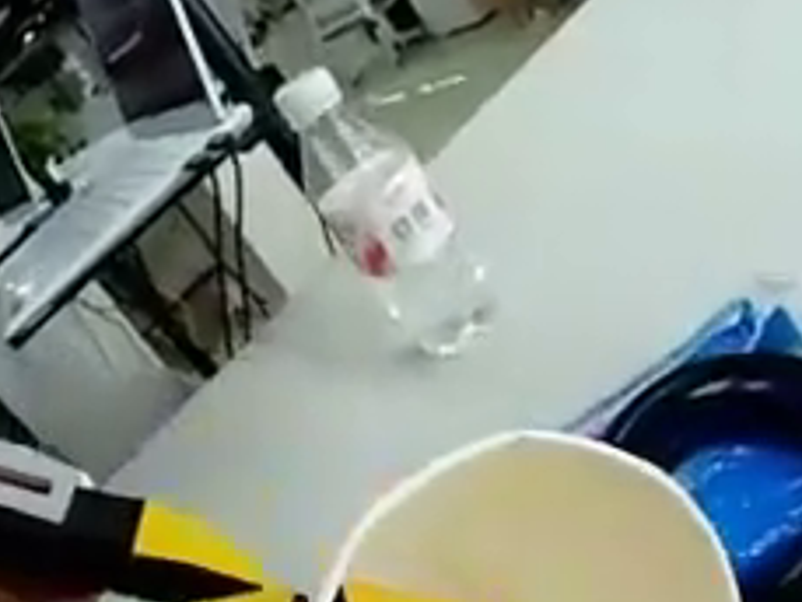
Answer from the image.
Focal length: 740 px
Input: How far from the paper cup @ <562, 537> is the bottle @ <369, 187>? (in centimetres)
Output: 27.5 cm
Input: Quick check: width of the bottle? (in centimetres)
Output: 6.0 cm
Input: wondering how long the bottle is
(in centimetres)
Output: 17.6 cm
